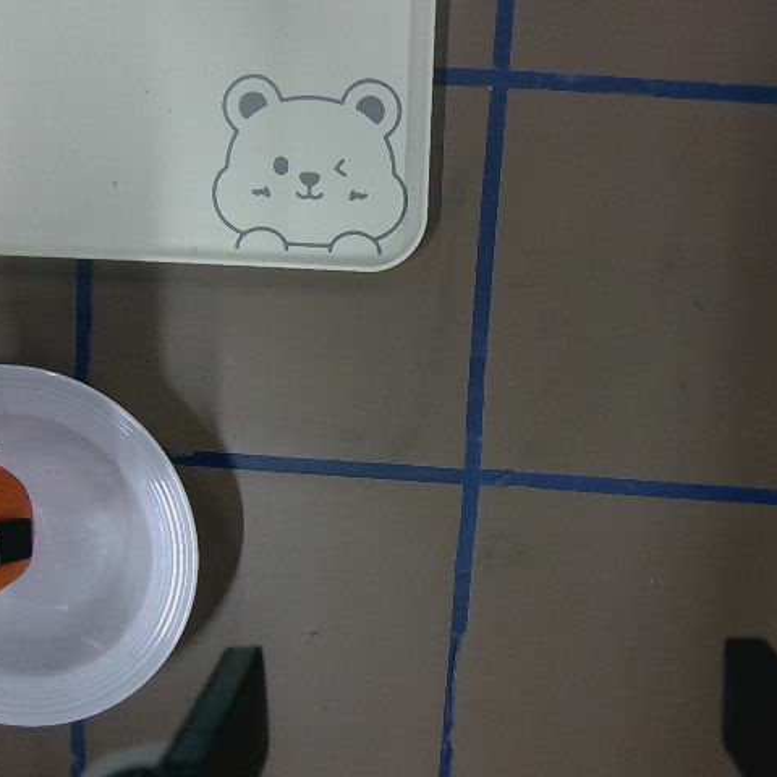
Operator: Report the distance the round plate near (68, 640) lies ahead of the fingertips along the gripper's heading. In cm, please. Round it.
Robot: About 30 cm along the axis.
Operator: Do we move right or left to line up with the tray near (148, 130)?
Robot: Should be left.
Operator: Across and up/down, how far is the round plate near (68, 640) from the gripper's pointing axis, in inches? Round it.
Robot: It's 9 in left and 5 in down.
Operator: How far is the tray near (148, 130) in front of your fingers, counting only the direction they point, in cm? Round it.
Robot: That'd be 30 cm.
